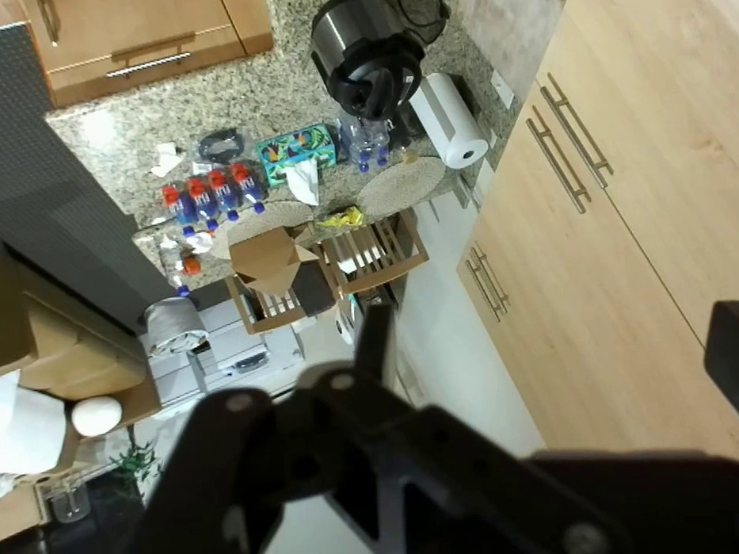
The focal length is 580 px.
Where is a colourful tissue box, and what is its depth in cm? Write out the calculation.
Location: (295, 149)
Edge pixels: (264, 166), (334, 140)
Size in the image = √((334 − 264)² + (166 − 140)²) = 75 px
Actual size ≈ 22.7 cm
Depth = focal length × actual size / size in the image = 580 × 22.7 / 75 = 175.5 cm
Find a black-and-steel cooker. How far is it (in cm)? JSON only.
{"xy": [367, 55], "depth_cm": 133.5}
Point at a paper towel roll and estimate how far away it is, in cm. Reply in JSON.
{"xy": [447, 119], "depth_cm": 178.6}
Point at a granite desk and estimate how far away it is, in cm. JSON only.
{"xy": [253, 87], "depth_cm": 155.4}
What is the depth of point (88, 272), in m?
3.522
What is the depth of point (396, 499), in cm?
9.6
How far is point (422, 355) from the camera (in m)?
3.987
